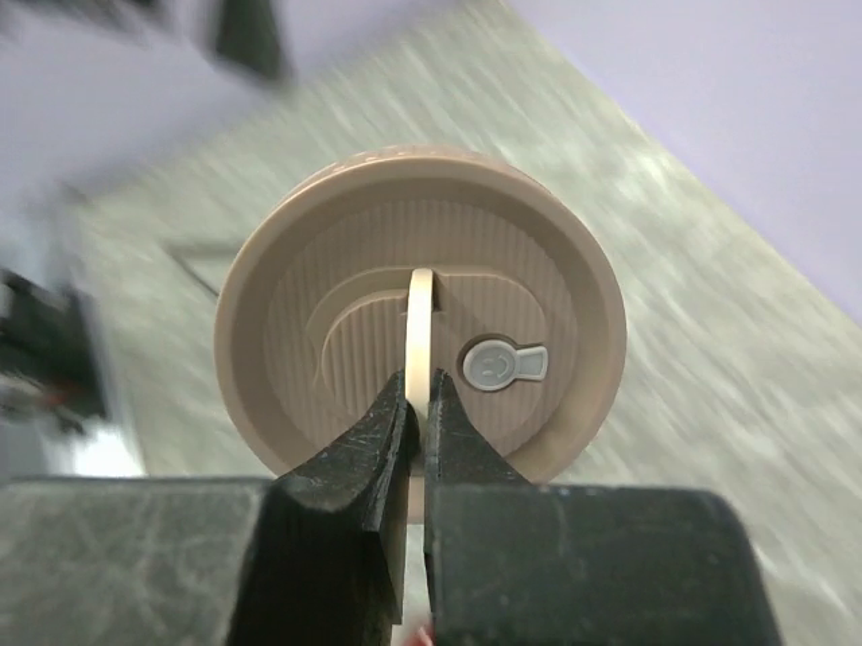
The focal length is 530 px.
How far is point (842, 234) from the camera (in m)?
0.487
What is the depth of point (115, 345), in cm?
65.1
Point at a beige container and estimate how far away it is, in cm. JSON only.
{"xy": [313, 303], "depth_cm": 14.3}
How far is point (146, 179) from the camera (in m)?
0.765
